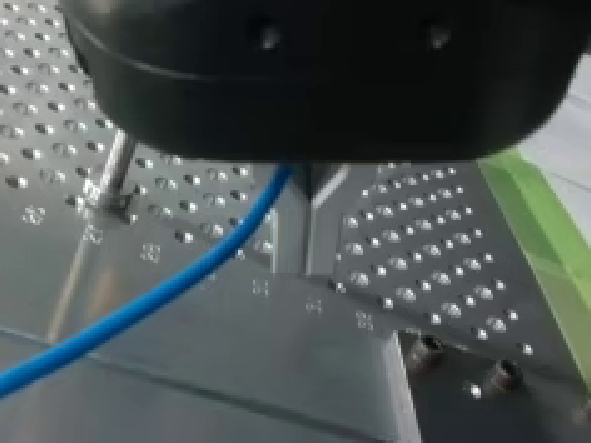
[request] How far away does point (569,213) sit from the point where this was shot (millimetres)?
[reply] Roughly 441 millimetres.
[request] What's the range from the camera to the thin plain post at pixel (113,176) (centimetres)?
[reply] I'd estimate 25.9 centimetres.
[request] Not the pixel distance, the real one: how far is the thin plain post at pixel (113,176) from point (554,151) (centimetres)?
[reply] I get 36.5 centimetres.
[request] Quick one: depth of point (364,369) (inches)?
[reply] I'd say 9.9 inches.
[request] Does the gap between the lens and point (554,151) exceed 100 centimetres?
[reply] no
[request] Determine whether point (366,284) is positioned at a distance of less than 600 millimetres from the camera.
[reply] yes
